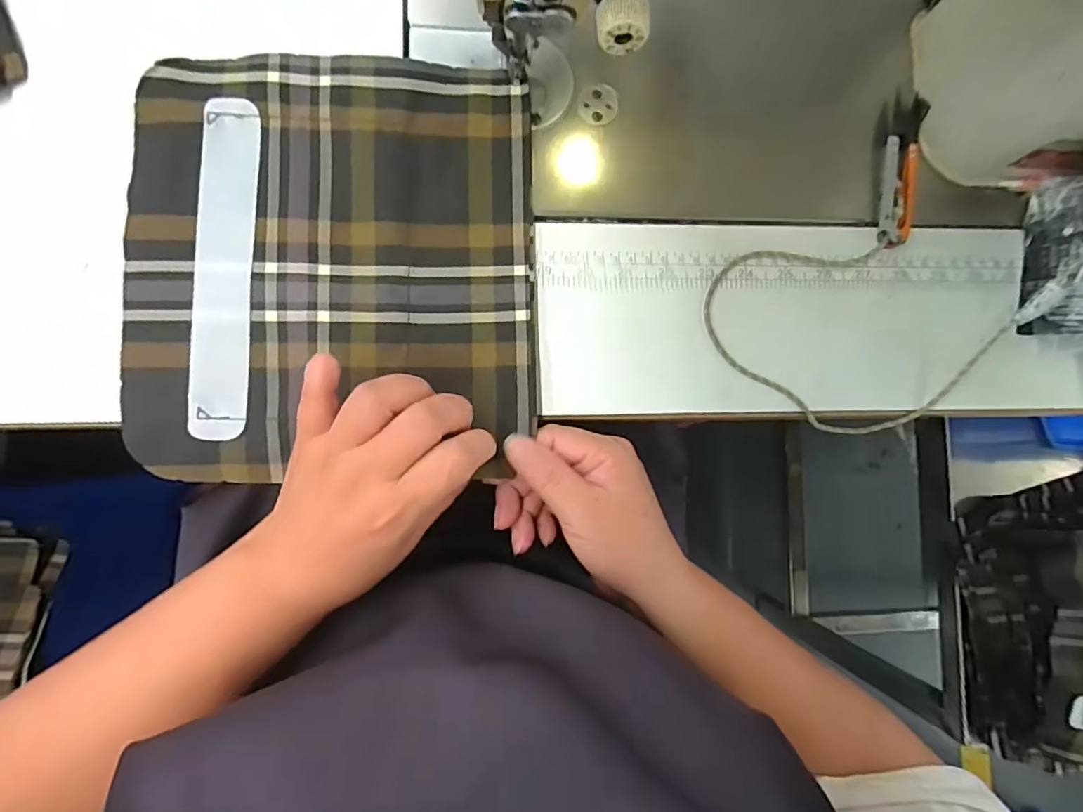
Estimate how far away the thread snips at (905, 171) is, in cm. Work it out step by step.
Opposite edges: (902, 100), (882, 248)
Real size ≈ 9.6 cm
Apparent size = √((902 − 882)² + (248 − 100)²) = 149 px
Focal length ≈ 530 px
Depth = focal length × real size / apparent size = 530 × 9.6 / 149 = 34.1 cm
